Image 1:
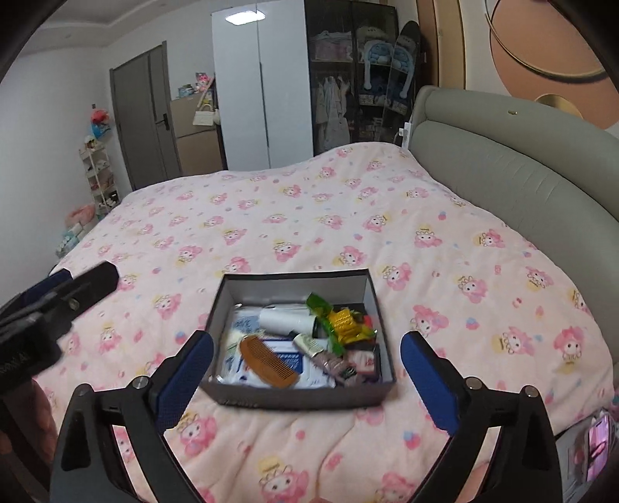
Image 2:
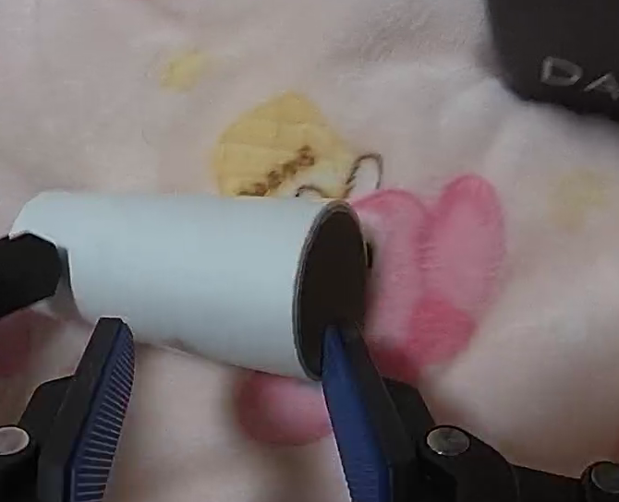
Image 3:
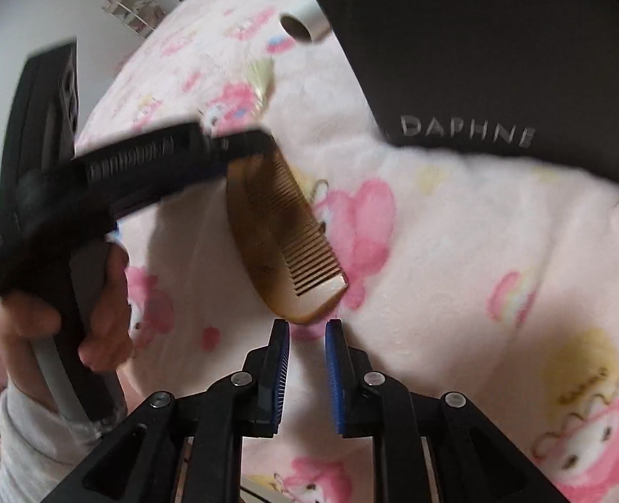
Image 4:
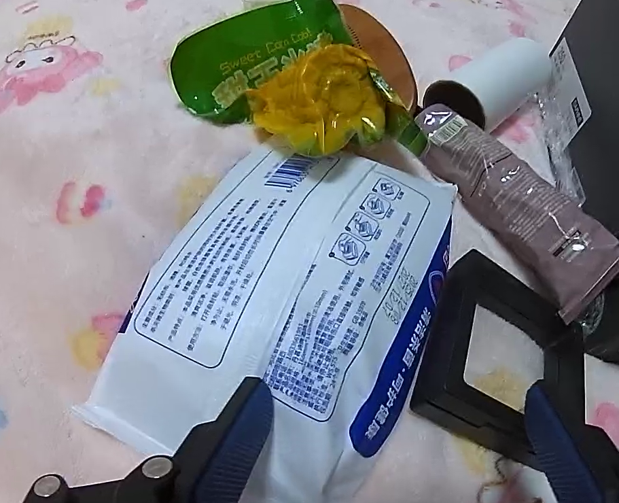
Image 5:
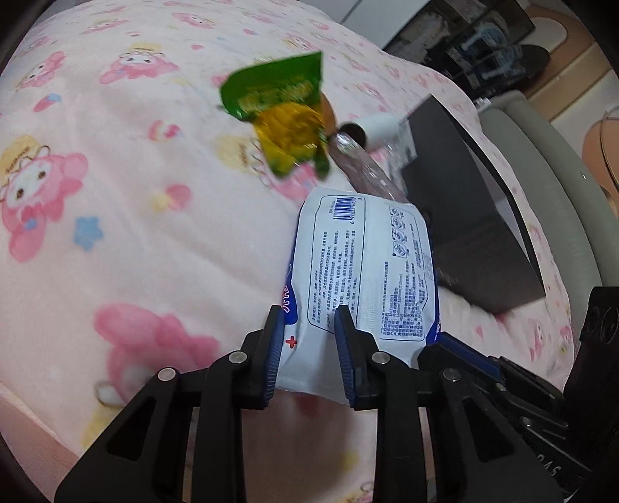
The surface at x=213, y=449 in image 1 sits 11in from the camera.
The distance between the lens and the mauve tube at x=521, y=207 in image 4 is 7in.
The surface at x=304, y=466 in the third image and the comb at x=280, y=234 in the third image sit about 4in from each other.
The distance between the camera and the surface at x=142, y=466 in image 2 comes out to 6in.
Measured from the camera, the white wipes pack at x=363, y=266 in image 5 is 5in away.
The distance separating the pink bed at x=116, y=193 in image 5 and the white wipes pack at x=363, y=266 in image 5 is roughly 6in.
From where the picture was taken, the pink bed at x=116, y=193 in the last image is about 4in away.
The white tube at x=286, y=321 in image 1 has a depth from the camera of 16in.
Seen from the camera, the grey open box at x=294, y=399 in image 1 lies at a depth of 12in.
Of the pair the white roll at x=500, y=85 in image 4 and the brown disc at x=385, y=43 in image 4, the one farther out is the brown disc.
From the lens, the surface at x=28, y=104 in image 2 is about 8in away.
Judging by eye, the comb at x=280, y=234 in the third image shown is 5in from the camera.
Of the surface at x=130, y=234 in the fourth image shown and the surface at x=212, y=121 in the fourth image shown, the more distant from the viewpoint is the surface at x=212, y=121 in the fourth image shown.
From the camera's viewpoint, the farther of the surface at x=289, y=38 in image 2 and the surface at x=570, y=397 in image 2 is the surface at x=289, y=38 in image 2.
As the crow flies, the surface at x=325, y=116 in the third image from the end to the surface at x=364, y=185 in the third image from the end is 2in.
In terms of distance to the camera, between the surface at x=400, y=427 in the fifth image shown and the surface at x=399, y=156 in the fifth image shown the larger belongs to the surface at x=399, y=156 in the fifth image shown.
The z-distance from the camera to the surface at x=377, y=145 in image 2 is 6in.
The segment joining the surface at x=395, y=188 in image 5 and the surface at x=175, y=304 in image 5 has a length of 8in.
